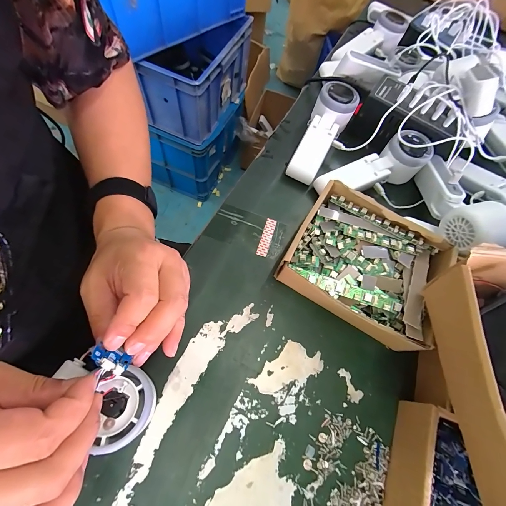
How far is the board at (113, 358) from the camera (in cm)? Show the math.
Edges: (90, 358), (132, 358)
Physical span ≈ 3.2 cm
Span in the image = 132 - 90 = 42 px
Focal length ≈ 260 px
Distance from the camera = focal length × physical span / span in the image = 260 × 3.2 / 42 = 19.8 cm
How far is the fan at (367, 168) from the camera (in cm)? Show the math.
Edges: (318, 194), (425, 136)
Physical span ≈ 16.8 cm
Span in the image = √((425 - 318)² + (194 - 136)²) = 122 px
Distance from the camera = focal length × physical span / span in the image = 260 × 16.8 / 122 = 35.8 cm
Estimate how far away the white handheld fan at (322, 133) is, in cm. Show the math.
Edges: (345, 83), (301, 183)
Physical span ≈ 16.0 cm
Span in the image = √((345 - 301)² + (183 - 83)²) = 109 px
Distance from the camera = focal length × physical span / span in the image = 260 × 16.0 / 109 = 38.2 cm
